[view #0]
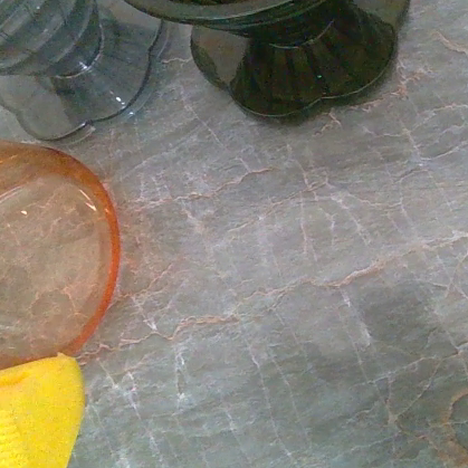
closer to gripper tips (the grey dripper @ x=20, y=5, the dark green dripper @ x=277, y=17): The dark green dripper.
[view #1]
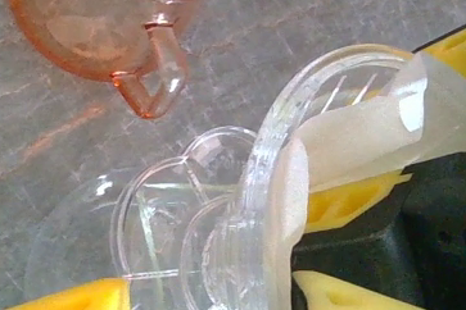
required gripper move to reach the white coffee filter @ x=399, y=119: Right: 48 mm, up: 16 mm and forward: 44 mm.
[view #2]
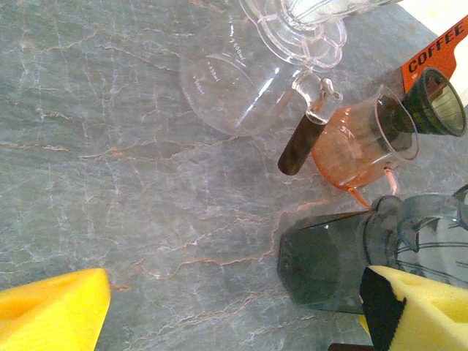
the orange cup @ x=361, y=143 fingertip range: 255 mm.
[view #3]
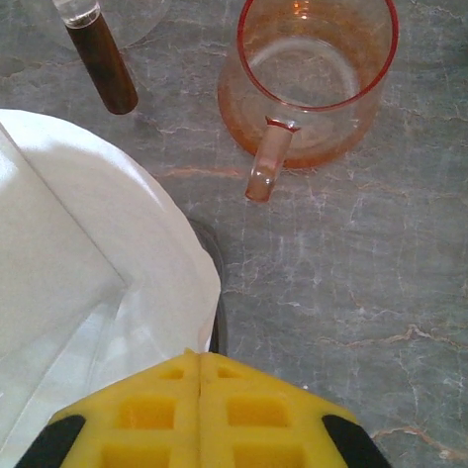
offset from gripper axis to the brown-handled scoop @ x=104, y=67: Left: 55 mm and up: 58 mm.
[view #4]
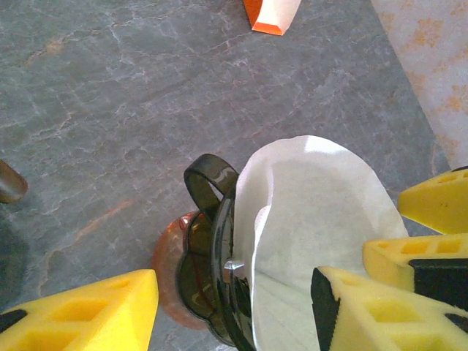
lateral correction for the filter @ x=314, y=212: Right.
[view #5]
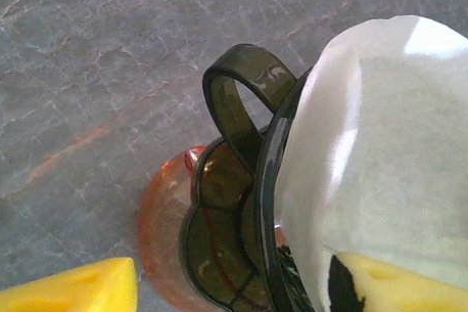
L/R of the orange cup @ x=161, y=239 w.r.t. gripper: Left.
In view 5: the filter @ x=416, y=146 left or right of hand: Right.
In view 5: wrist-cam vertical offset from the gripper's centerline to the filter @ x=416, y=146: Up: 8 mm.
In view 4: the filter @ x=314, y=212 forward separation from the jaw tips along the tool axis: 64 mm.
